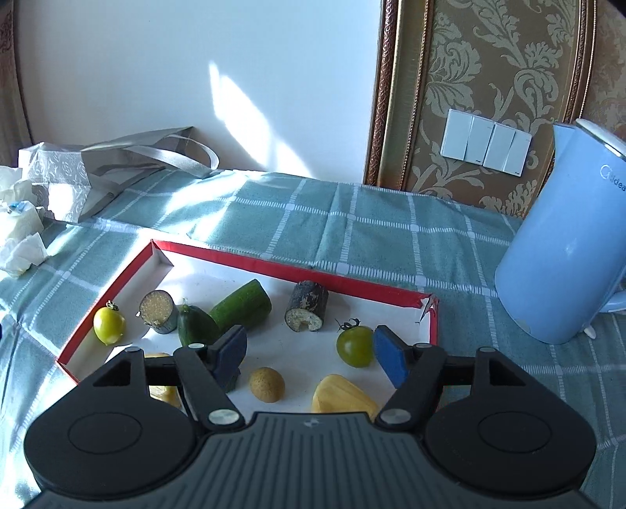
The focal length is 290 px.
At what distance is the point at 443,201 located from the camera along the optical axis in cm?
44.3

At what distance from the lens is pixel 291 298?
263 mm

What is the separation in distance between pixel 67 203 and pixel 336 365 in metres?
0.50

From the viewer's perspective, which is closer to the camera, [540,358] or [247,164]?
[540,358]

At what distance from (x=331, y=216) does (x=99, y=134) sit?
788 mm

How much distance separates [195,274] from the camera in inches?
12.27

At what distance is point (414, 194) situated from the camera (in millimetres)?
463

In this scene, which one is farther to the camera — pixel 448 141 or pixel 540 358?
pixel 448 141

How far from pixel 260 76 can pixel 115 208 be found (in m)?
0.38

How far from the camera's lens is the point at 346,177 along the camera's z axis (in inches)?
24.77

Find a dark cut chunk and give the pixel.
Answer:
[307, 306]

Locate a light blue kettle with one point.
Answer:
(567, 251)

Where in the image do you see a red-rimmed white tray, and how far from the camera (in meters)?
(235, 257), 0.294 meters

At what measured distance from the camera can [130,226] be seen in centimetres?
36.9

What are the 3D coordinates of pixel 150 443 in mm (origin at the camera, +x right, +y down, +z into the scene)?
(-32, 36, 43)

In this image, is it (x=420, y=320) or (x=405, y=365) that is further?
(x=420, y=320)

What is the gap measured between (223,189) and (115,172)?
28.8cm

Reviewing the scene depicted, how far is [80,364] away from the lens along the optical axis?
0.21 m

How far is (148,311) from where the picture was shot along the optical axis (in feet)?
0.77

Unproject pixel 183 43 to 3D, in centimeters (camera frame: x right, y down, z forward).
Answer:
(-28.0, -47.9, 46.9)
